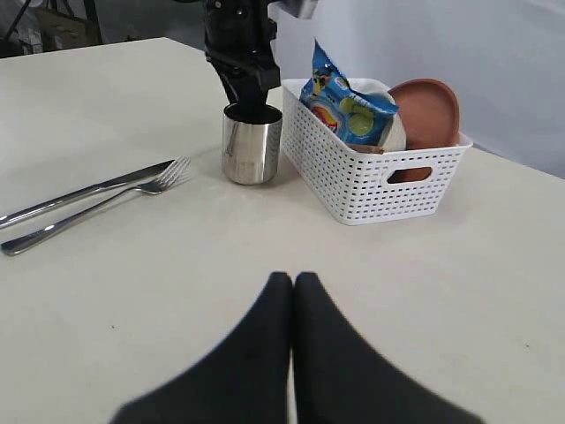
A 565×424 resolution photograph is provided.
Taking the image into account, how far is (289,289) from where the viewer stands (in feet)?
0.349

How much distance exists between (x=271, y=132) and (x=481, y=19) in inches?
22.40

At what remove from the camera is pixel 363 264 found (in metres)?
0.415

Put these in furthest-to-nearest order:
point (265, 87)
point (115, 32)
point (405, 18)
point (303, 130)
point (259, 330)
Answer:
1. point (115, 32)
2. point (405, 18)
3. point (303, 130)
4. point (265, 87)
5. point (259, 330)

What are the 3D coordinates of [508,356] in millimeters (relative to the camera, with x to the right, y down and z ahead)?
(176, 126, 342)

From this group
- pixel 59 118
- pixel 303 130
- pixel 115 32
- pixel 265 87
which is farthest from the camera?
pixel 115 32

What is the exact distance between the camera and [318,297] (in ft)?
0.334

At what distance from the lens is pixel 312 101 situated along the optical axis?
0.494 m

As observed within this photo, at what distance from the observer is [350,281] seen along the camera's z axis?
1.293 feet

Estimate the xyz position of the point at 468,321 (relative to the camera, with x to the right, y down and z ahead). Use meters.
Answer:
(0.157, 0.106, 0.369)

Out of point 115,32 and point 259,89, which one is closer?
point 259,89

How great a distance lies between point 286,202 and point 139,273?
18.2 centimetres

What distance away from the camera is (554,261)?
448mm

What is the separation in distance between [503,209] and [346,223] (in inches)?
8.14

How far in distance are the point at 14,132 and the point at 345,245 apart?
1.480 ft

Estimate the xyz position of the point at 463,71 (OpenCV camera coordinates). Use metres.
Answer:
(0.361, -0.245, 0.869)

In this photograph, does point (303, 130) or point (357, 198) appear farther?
point (303, 130)

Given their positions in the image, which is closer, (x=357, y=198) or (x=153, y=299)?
(x=153, y=299)

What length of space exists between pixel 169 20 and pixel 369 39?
165.0 centimetres

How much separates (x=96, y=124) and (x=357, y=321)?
0.454 m

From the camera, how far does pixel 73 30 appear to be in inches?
91.75

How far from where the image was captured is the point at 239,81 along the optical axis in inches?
17.84

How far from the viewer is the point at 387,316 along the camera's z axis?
14.33 inches
